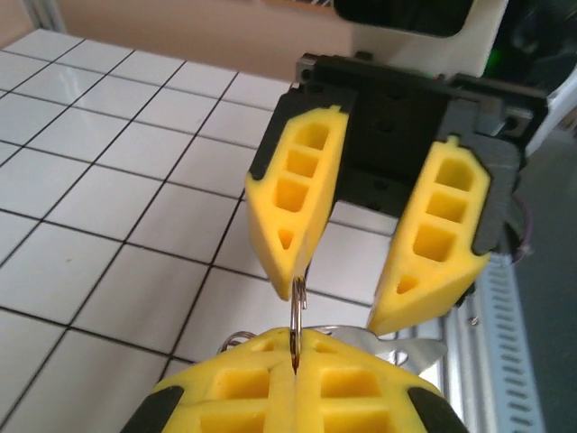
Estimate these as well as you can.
Query: Is the point at (545, 190) nearer to the camera than the point at (151, 357), or the other way round?
Result: The point at (151, 357).
Query: Which is nearest the camera out of the point at (507, 224) and the point at (552, 416)?
Result: The point at (552, 416).
Query: whats closer to the camera the point at (477, 59) or the point at (18, 224)
Result: The point at (477, 59).
Query: How far away from the viewer does the point at (115, 47) sit? No need to be exact.
Result: 65 centimetres.
